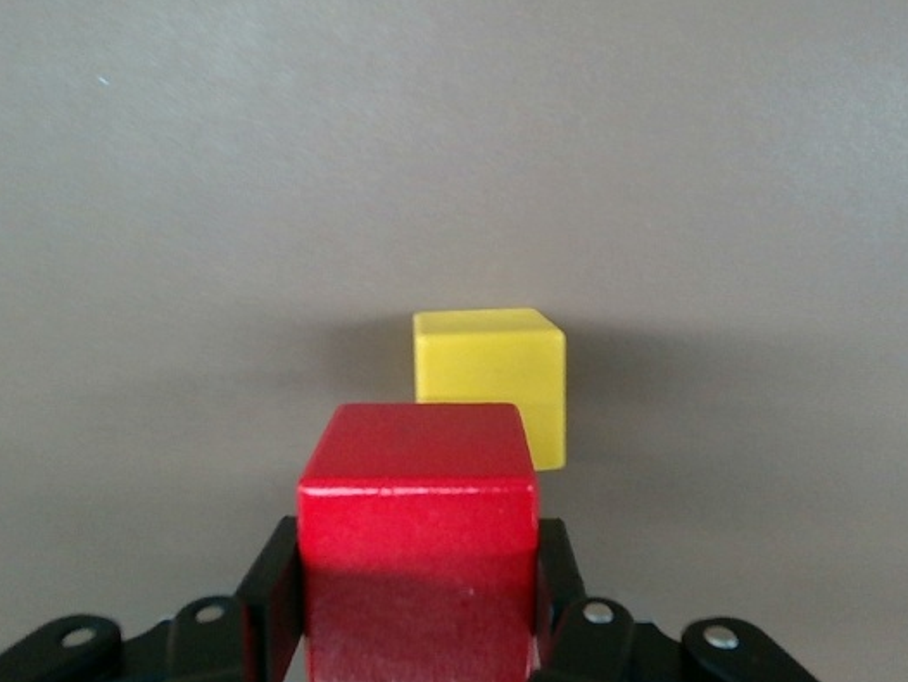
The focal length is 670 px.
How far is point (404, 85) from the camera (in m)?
0.253
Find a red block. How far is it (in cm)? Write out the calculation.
Pixel: (418, 544)
Endpoints: (299, 547), (537, 547)
Size in the image = 537 - 299 = 238 px
Real size: about 4.9 cm
Depth = focal length * real size / size in the image = 670 * 4.9 / 238 = 13.8 cm
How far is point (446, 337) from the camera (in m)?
0.221
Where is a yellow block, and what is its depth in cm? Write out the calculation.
Pixel: (492, 380)
Endpoints: (415, 389), (567, 389)
Size in the image = 567 - 415 = 152 px
Real size: about 5.1 cm
Depth = focal length * real size / size in the image = 670 * 5.1 / 152 = 22.5 cm
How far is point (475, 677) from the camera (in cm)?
14.3
